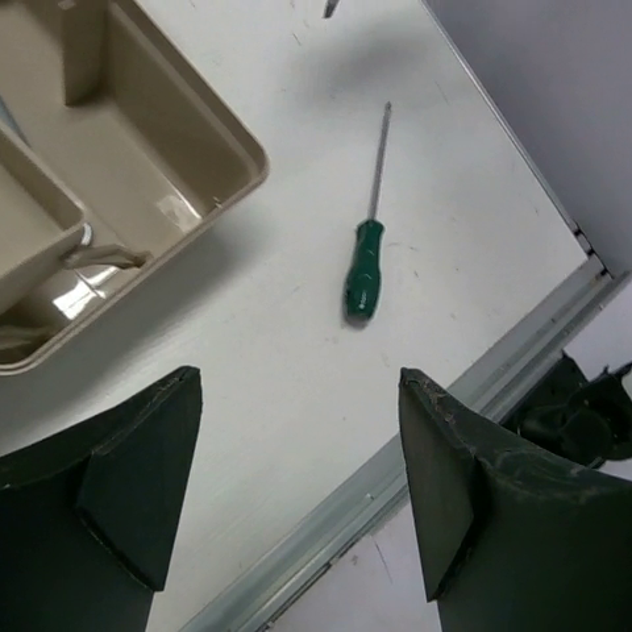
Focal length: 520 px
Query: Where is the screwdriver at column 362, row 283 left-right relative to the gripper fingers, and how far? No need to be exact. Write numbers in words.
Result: right: forty-four millimetres
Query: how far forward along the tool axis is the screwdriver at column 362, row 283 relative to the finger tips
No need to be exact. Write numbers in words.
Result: two hundred thirty millimetres
